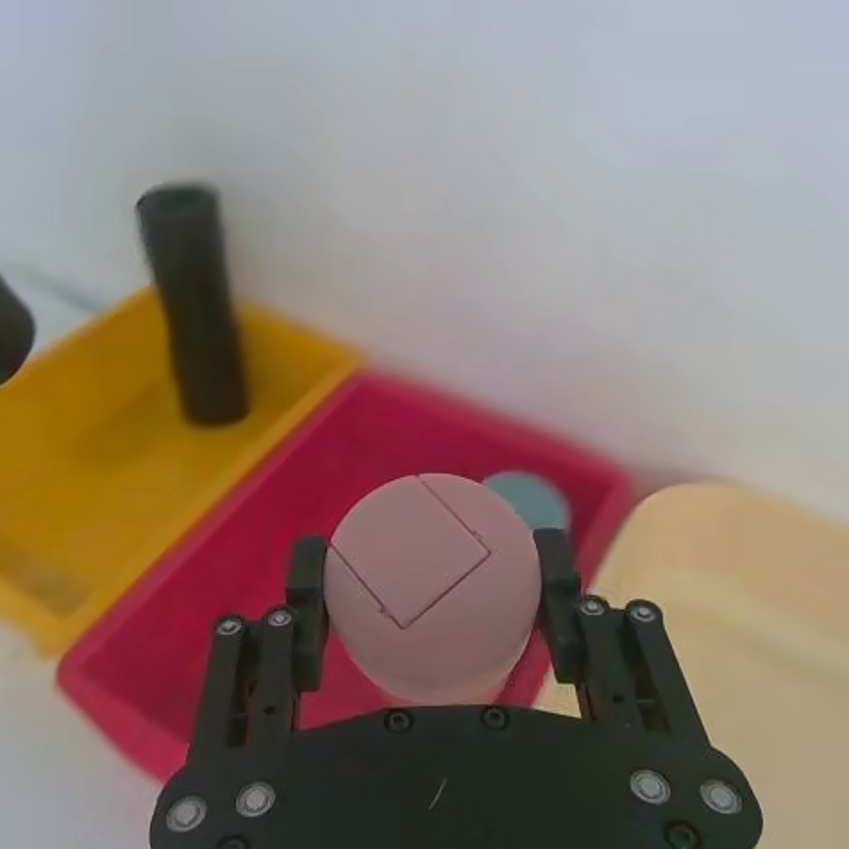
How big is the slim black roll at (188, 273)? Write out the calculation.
Real size ~ 15.9 cm
Opposite edges: (173, 184), (214, 423)
Size in the image = sqrt((214 - 173)**2 + (423 - 184)**2) = 242 px
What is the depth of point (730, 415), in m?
0.350
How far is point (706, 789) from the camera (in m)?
0.100
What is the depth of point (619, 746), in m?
0.109
